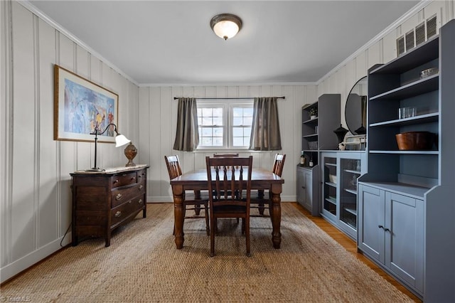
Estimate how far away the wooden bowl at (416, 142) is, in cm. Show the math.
Opposite edges: (395, 141), (436, 141)
True span ≈ 31.9 cm
Span in pixels = 436 - 395 = 41 px
Focal length ≈ 200 px
Distance = focal length · true span / span in pixels = 200 · 31.9 / 41 = 155.6 cm
